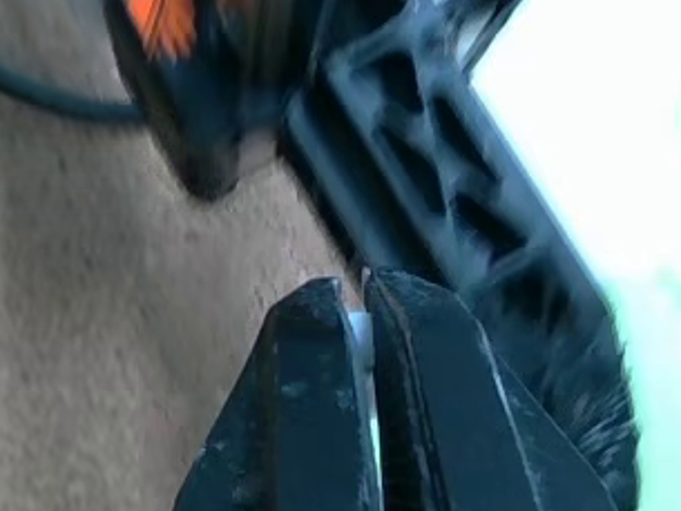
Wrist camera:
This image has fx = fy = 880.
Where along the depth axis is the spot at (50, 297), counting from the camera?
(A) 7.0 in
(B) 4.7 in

(A)

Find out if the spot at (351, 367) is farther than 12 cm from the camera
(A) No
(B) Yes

(A)

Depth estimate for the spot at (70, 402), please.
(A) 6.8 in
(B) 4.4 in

(A)

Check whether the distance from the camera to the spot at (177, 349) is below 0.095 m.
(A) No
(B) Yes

(A)

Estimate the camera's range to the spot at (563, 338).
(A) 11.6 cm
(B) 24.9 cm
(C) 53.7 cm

(A)

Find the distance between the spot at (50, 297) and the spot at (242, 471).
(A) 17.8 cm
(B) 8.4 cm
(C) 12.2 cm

(C)

